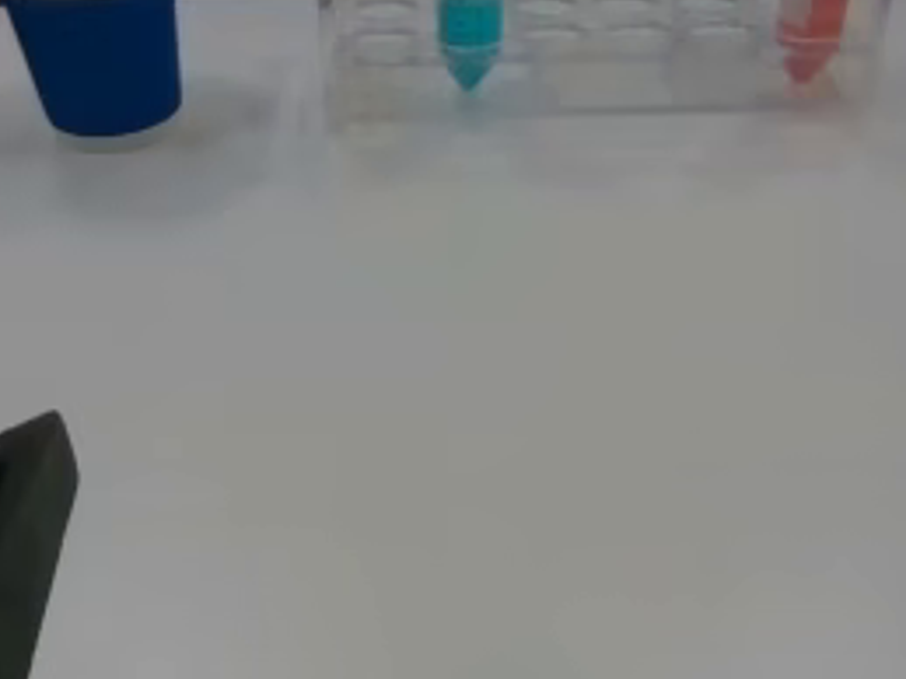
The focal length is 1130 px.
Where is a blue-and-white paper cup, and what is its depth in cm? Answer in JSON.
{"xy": [78, 29], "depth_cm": 44.4}
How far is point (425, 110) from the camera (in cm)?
50.6
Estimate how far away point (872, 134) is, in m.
0.483
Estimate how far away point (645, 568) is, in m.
0.303
